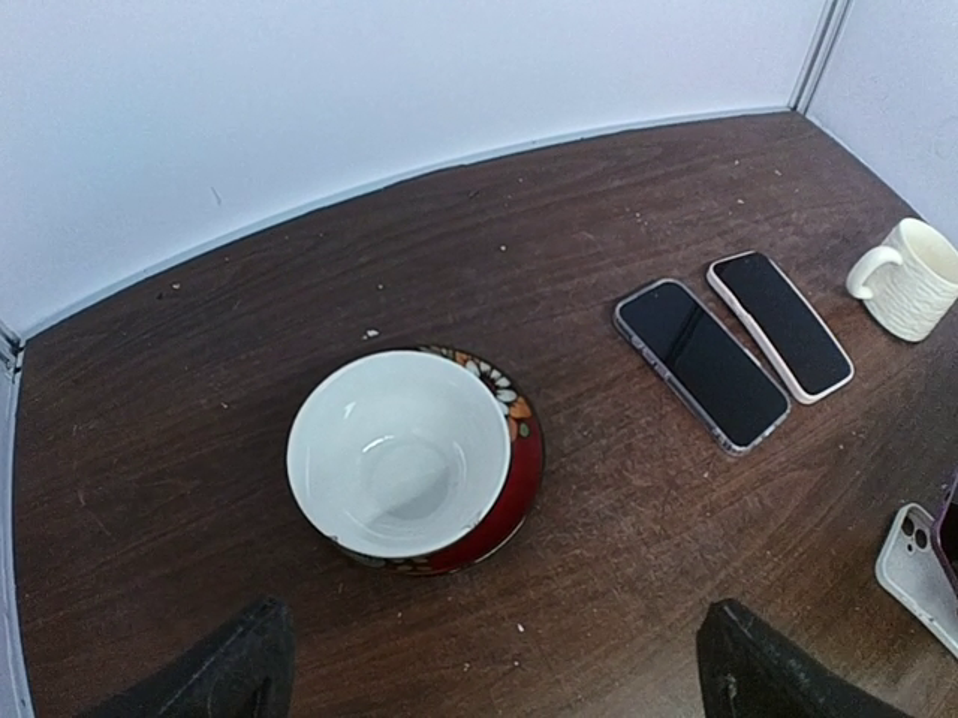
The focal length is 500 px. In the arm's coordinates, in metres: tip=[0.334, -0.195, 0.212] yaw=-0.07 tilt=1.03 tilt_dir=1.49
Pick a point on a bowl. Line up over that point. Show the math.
Bowl: pixel (397, 453)
Spot straight below the gripper: (492, 663)
Gap right in the image ≈ -0.058 m
Gap up in the image ≈ 0.119 m
Image right, in the arm's axes = (cos(yaw), sin(yaw)) = (cos(-0.07), sin(-0.07)) = (0.998, -0.070)
Image up, in the arm's axes = (-sin(yaw), cos(yaw)) = (0.070, 0.998)
Move = gap right × image right + gap up × image up = -0.058 × (0.998, -0.070) + 0.119 × (0.070, 0.998) = (-0.050, 0.123) m
Goal = tip + move = (0.334, -0.195) + (-0.050, 0.123) = (0.284, -0.072) m
Distance to move = √((-0.050)² + 0.123²) = 0.133 m
Lined up before moving (within 0.02 m)? 0.133 ≥ 0.02, so no
